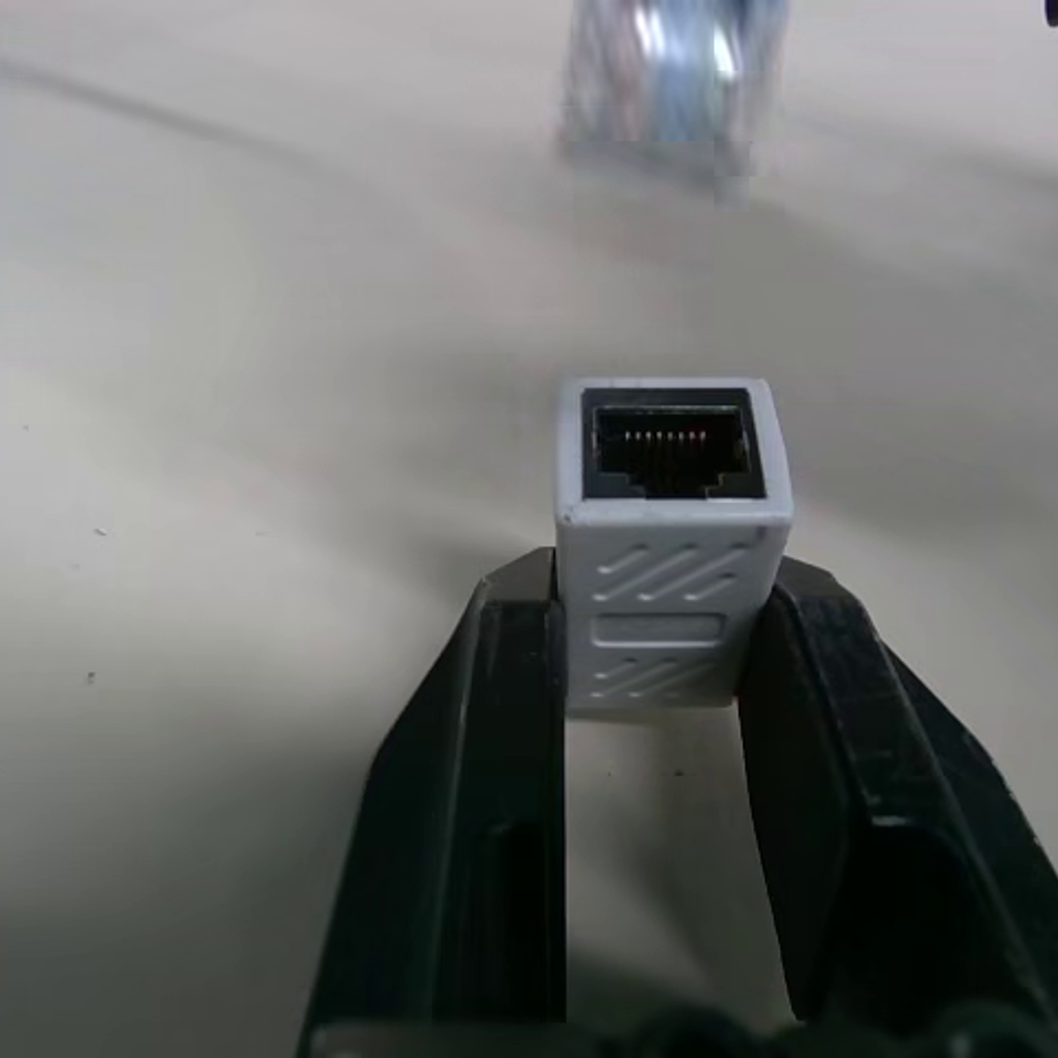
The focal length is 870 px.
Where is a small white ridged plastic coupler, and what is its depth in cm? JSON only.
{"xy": [662, 543], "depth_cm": 7.7}
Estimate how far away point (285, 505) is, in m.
0.122
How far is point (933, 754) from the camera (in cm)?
6.5
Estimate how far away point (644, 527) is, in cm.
7.5
